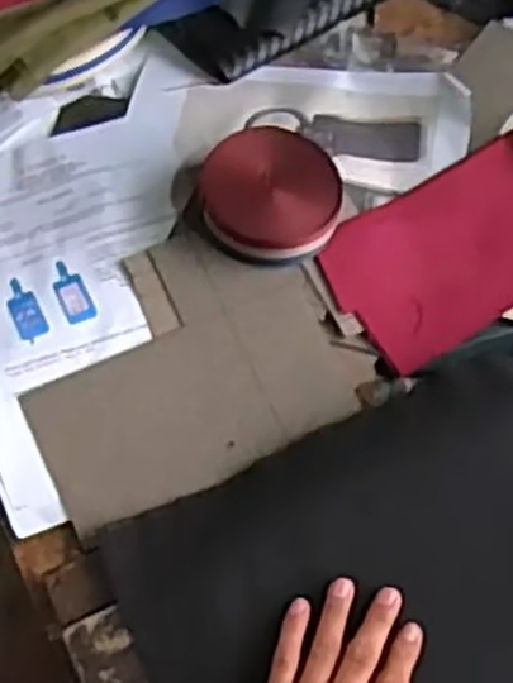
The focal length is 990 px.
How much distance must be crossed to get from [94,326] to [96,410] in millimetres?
66

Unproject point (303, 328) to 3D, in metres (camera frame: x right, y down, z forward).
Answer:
(0.034, -0.009, 0.745)

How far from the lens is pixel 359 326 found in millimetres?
754

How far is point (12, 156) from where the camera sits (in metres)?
0.82

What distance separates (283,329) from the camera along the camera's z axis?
74.4 cm

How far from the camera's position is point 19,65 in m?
0.74

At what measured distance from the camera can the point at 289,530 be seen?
670mm

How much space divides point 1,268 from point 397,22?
44.9cm

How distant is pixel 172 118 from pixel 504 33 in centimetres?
29.9

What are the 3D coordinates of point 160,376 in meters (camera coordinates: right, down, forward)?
(-0.071, 0.026, 0.722)

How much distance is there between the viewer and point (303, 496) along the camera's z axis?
685 mm

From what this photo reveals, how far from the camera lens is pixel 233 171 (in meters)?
0.76

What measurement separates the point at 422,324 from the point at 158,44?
0.36m

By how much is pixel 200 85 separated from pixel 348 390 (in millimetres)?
310

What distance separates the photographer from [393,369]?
74.7cm

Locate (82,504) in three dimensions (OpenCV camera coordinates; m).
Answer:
(-0.122, 0.114, 0.684)

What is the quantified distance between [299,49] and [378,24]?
100mm

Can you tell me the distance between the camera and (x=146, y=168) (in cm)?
81.1
